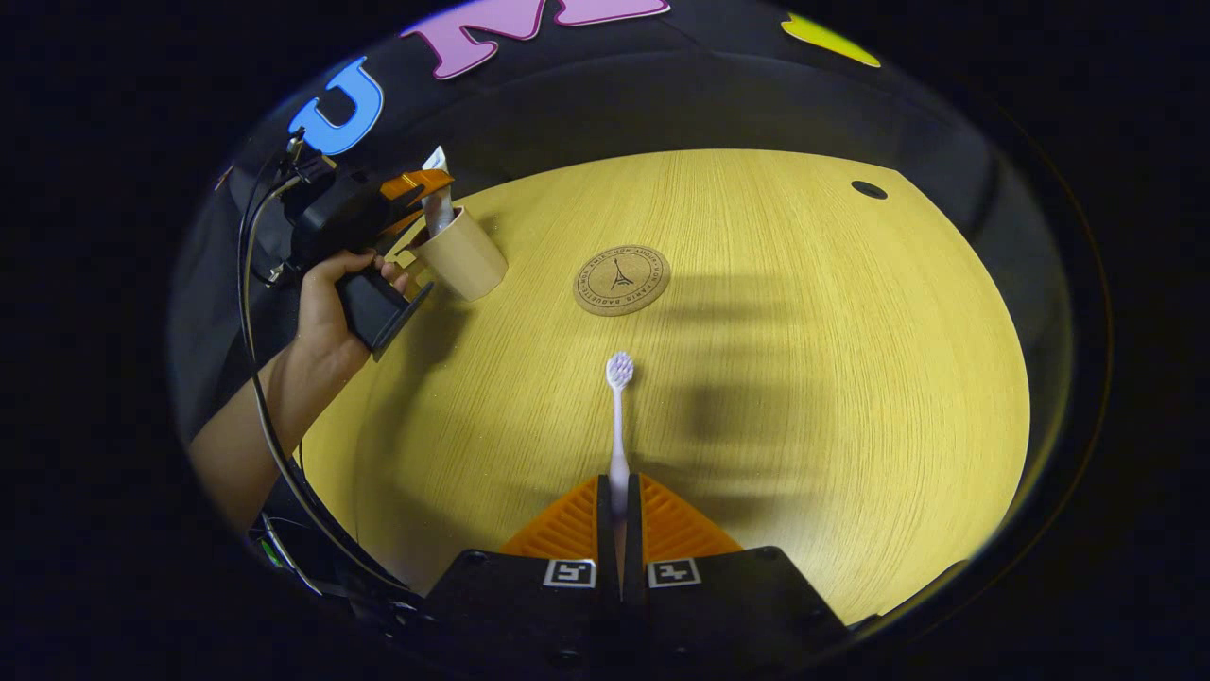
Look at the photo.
Q1. Confirm or deny: the round cork coaster is wider than 19 centimeters.
A1. no

Q2. How far does the round cork coaster lie from the point of view of this shot?
A2. 26.9 centimeters

Q3. how far away is the white toothbrush at (619, 370) from the camera in this shot
A3. 19.4 centimeters

